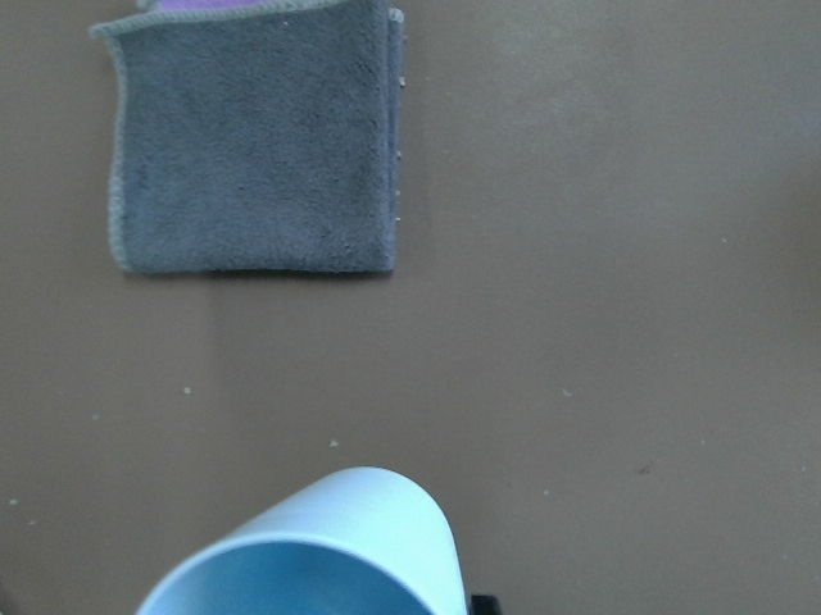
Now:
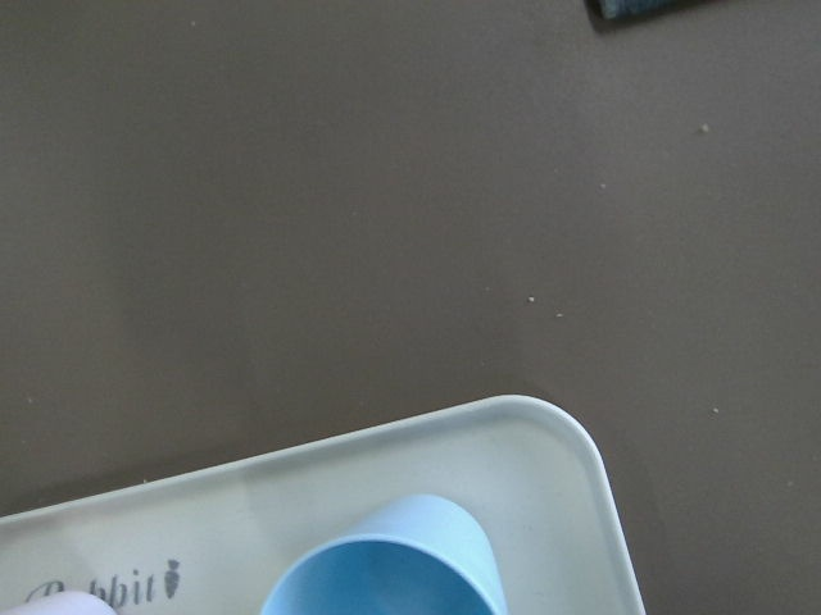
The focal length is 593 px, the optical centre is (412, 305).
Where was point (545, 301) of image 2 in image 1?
[25, 506]
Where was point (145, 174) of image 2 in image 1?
out of view
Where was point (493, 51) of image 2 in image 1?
[40, 266]
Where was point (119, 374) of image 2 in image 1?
out of view
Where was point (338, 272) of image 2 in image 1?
out of view
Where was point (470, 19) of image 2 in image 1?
[29, 231]
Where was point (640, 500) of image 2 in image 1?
out of view
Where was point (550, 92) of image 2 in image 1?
[76, 318]
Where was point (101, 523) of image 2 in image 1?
out of view
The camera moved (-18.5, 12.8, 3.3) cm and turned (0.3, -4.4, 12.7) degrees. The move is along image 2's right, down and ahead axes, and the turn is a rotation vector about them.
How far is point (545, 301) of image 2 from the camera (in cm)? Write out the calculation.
In image 1: (25, 506)
Lens distortion: small
With the camera's turn undone = (25, 506) rotated by (-0.3, 4.4, -12.7) degrees = (137, 573)
Disparity in x = 137 − 545 = -408 px
Pixels from centre = 137 − 412 = -275 px
Depth = (focal length × move right − pixels from centre × move ahead) / disparity = (593 × (-18.5) − (-275) × 3.3) / (-408) = (-10970.5 − (-907.5)) / (-408) = -10063 / (-408) = 24.7 cm
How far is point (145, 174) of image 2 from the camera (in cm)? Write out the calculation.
In image 1: out of view, so can't triangulate
Depth by eye ≈ 27.9 cm
